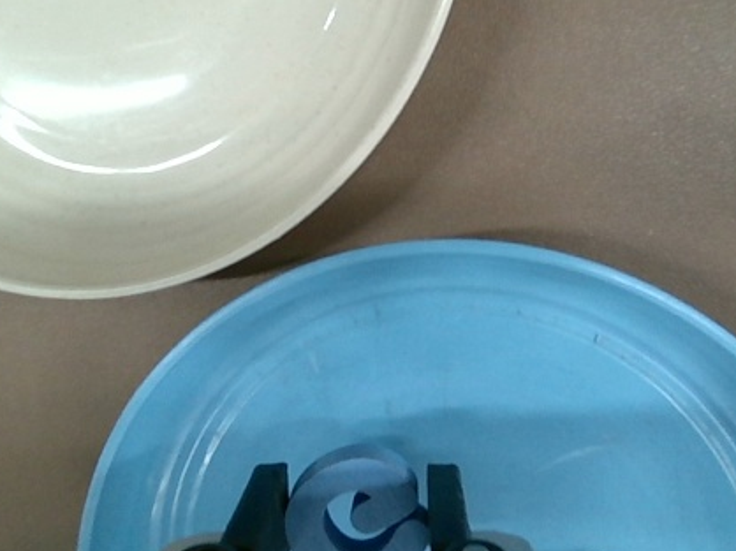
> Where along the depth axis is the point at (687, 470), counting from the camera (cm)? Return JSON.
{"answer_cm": 17.1}
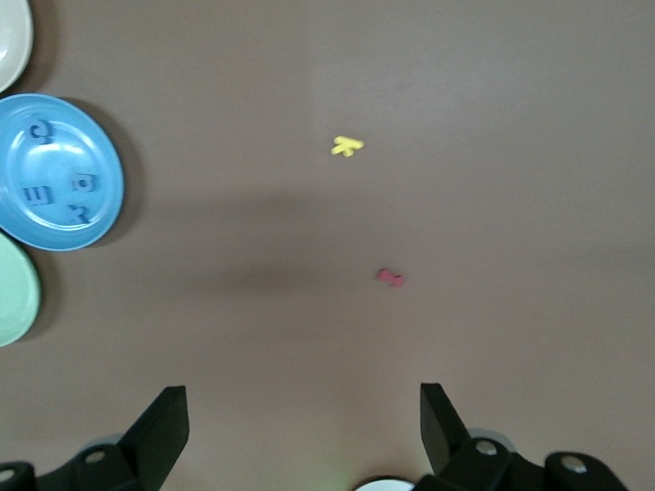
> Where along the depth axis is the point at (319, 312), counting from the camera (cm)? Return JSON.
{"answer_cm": 56.4}
